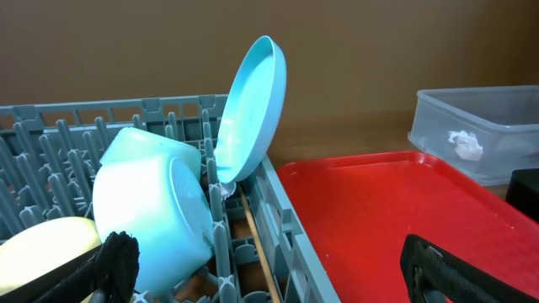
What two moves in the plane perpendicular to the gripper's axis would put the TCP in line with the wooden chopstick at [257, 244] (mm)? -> 13 millimetres left; 144 millimetres down
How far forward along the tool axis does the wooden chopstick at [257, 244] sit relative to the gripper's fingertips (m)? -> 0.148 metres
